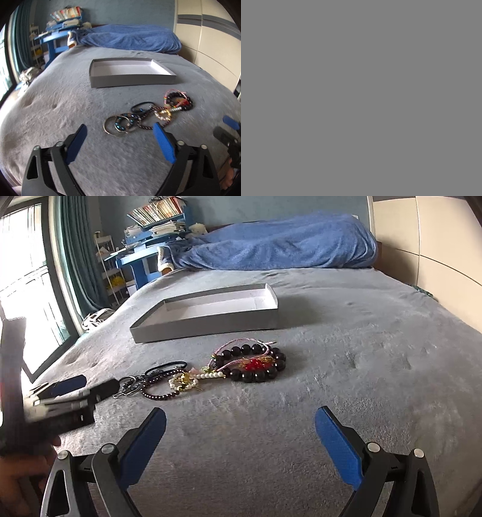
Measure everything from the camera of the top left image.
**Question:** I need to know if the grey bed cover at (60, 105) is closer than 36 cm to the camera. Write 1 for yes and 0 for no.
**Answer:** 1

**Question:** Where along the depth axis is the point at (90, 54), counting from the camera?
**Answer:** Roughly 58.4 cm.

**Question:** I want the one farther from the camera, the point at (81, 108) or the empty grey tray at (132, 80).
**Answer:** The farther one is the empty grey tray at (132, 80).

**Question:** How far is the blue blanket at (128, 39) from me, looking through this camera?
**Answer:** About 87.8 cm.

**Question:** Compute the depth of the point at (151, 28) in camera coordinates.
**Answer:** About 95.0 cm.

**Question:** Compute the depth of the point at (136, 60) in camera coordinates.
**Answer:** It's about 41.1 cm away.

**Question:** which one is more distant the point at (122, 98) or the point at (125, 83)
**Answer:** I think the point at (125, 83).

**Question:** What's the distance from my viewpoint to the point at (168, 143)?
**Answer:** Close to 6.7 cm.

